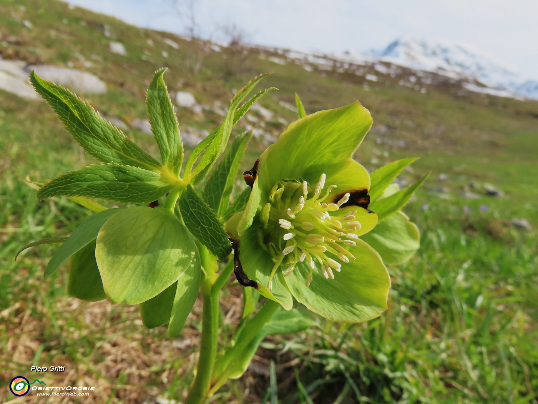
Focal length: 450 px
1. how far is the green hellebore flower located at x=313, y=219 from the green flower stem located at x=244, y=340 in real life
4.3 centimetres
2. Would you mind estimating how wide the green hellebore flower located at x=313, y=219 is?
5.1 centimetres
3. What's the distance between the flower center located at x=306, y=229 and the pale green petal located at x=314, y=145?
2.1 centimetres
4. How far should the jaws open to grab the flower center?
2.7 centimetres
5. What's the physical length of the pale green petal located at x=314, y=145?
3.2 centimetres
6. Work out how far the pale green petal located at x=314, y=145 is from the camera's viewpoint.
11.3 centimetres
